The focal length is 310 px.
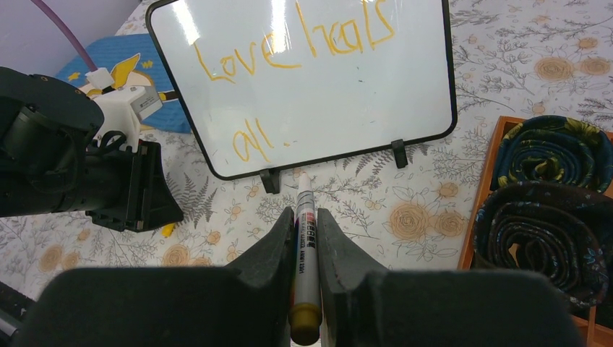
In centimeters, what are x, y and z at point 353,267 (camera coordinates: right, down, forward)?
(1.1, 2.3, 8.1)

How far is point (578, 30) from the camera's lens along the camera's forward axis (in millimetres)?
395

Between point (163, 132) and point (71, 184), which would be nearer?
point (71, 184)

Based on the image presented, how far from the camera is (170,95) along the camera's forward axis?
531 mm

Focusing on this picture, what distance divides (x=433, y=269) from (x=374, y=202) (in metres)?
0.093

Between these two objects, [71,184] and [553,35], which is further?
[553,35]

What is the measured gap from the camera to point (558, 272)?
0.247m

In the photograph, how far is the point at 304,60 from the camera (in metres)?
0.326

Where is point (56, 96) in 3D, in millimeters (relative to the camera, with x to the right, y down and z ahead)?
(-188, -60, 228)

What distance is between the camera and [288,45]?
0.321 metres

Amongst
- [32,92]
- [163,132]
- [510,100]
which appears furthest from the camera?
[163,132]

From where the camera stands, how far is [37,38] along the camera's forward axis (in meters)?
0.638

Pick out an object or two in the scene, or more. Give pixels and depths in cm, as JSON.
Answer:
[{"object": "marker", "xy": [304, 249], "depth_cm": 11.2}, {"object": "whiteboard", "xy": [376, 93], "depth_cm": 33.2}]

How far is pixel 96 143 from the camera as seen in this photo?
1.073 ft

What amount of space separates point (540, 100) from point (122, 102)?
462 millimetres

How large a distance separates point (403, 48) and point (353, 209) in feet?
0.589

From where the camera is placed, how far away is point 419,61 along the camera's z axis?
0.311m

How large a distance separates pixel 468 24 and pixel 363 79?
9.62 inches
